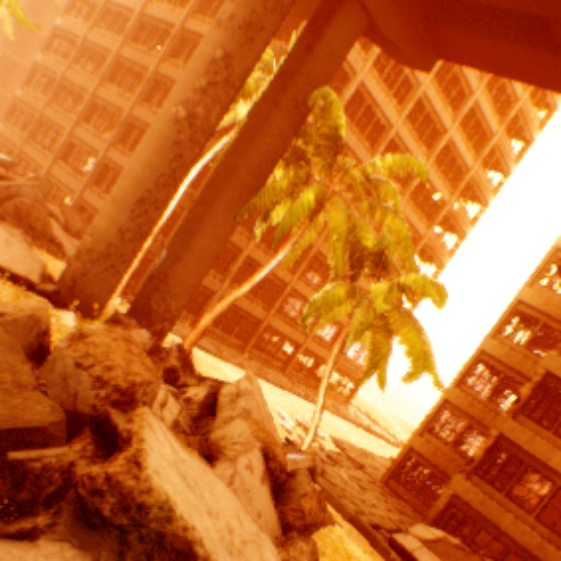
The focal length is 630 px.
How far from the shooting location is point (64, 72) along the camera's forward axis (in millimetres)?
50051

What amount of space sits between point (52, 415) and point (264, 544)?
3.60 metres

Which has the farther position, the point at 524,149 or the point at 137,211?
the point at 524,149

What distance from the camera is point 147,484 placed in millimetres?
6116

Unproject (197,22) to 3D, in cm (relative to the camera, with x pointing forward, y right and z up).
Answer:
(4265, -494, 1475)

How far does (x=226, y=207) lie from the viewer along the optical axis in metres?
23.0

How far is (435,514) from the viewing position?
24.2 m

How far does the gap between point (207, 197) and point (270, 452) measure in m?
12.8

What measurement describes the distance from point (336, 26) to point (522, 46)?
5987 mm

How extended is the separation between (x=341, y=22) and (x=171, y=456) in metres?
19.2

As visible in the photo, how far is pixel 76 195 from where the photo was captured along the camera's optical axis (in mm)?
43162

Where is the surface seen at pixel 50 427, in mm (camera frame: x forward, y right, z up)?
(5466, -2021, -1313)

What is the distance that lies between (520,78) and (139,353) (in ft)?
63.0

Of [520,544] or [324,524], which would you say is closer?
[324,524]

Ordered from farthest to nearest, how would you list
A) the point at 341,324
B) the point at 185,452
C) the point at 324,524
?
the point at 341,324 > the point at 324,524 > the point at 185,452

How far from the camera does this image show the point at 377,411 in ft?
242

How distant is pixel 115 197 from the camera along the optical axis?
68.2ft

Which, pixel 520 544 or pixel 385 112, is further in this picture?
pixel 385 112

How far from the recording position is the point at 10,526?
6.37 m

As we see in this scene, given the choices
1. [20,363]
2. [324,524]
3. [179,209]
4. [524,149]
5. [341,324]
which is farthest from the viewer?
[524,149]

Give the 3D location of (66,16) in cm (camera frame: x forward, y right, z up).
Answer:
(5336, -1594, 1876)

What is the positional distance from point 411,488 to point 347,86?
23606mm

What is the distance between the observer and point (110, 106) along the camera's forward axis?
45.3 meters
